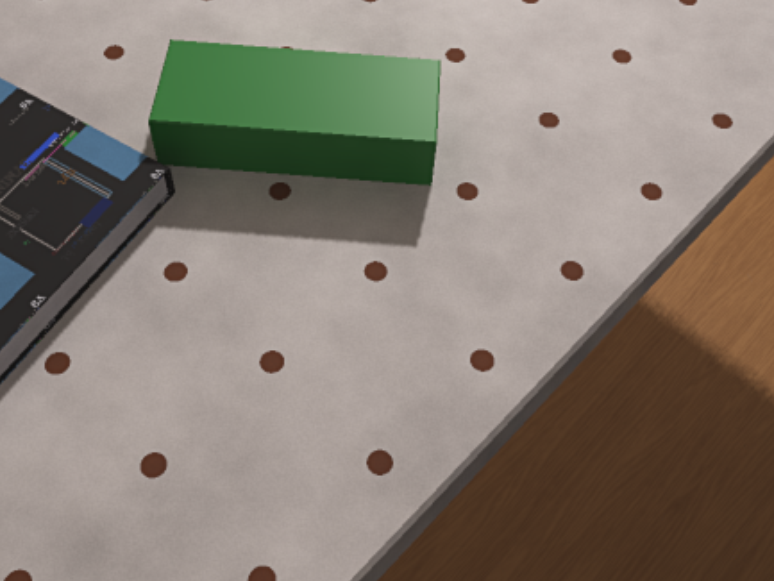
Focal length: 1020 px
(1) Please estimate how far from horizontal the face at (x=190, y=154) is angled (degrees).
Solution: 90
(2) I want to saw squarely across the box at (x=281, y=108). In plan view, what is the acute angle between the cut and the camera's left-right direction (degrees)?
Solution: 90
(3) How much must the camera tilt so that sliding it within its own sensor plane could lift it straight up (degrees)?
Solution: 59
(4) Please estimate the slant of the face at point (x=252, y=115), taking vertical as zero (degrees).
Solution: 90
